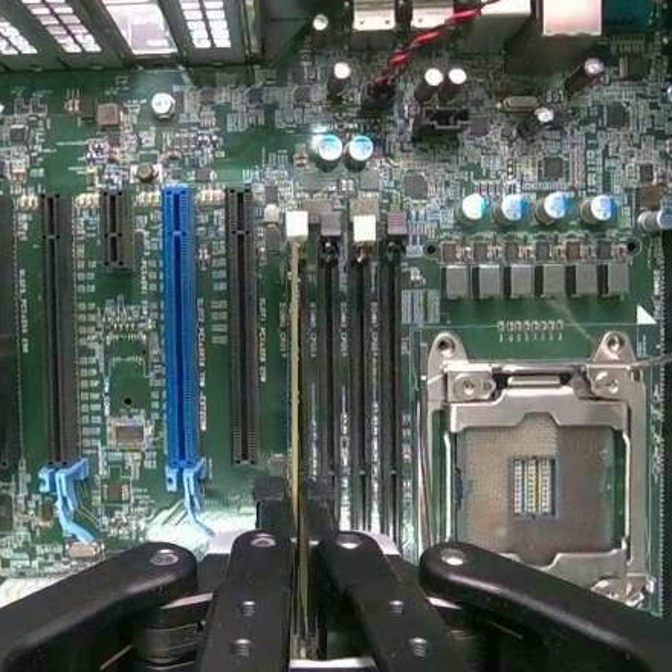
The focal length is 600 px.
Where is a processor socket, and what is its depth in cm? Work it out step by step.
Location: (533, 446)
Endpoints: (420, 469), (646, 467)
Apparent size = sqrt((646 - 420)**2 + (469 - 467)**2) = 226 px
Physical size ~ 7.6 cm
Distance from the camera = focal length * physical size / apparent size = 600 * 7.6 / 226 = 20.2 cm
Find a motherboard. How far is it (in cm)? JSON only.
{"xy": [153, 281], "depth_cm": 20.5}
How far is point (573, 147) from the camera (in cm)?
20.0
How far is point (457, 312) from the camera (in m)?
0.20
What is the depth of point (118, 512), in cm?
20.8
